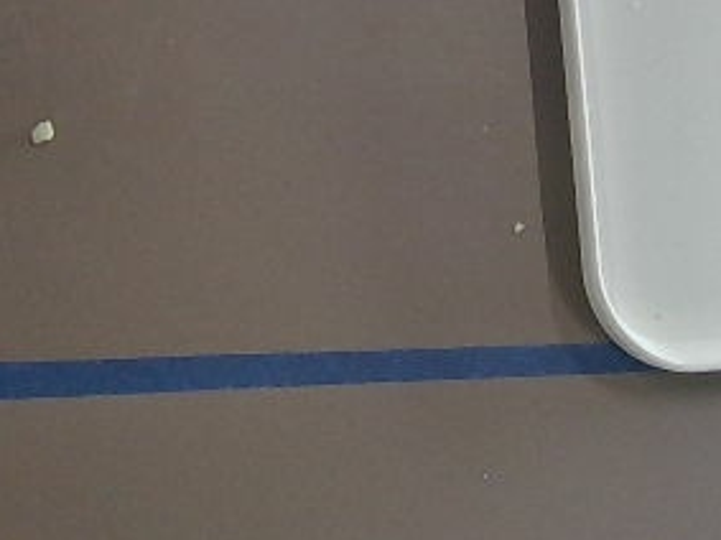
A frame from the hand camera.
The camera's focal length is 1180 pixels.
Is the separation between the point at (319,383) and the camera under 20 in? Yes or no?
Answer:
Yes
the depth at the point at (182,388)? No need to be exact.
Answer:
About 13 in
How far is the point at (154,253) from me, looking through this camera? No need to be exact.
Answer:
About 13 in
